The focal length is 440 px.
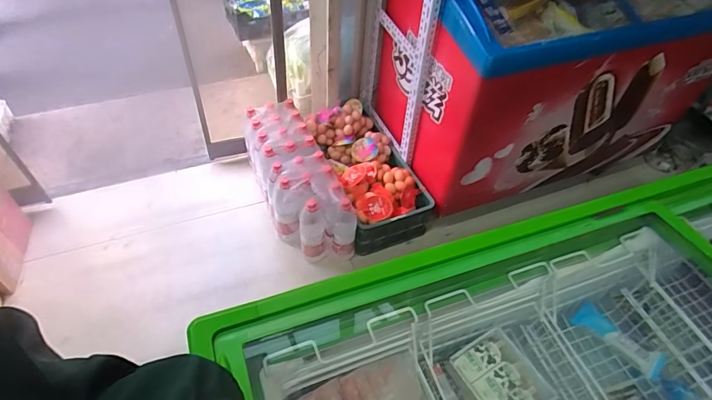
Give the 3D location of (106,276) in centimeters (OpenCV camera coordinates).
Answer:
(-98.2, 30.0, 171.4)

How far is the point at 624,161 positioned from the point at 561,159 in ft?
1.575

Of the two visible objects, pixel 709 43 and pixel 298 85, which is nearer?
pixel 709 43

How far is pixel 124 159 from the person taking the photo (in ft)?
6.496

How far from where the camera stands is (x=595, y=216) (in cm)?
85.8

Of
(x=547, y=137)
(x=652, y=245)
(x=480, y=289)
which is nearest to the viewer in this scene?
(x=480, y=289)

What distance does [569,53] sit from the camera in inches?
51.35

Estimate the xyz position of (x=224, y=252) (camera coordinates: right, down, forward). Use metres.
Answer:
(-0.522, 0.209, 1.731)

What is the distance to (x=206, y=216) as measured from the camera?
5.849 feet

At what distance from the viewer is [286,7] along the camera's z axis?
8.002ft

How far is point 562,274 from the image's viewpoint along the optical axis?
0.875 metres

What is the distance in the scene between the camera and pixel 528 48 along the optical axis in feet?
4.051

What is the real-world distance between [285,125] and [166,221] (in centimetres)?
63.4

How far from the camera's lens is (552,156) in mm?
1684

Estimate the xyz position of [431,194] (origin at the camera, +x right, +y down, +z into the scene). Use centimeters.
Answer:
(28.3, -2.2, 164.6)

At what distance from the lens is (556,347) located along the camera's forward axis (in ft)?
3.257

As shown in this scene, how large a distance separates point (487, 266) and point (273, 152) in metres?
1.059

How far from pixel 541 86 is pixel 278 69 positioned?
118.9 centimetres

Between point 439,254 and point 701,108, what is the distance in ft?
6.274

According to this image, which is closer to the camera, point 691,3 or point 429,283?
point 429,283

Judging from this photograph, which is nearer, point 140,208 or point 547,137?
point 547,137

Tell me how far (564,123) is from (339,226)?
0.879 meters

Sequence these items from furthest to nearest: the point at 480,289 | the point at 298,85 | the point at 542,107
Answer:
the point at 298,85 → the point at 542,107 → the point at 480,289
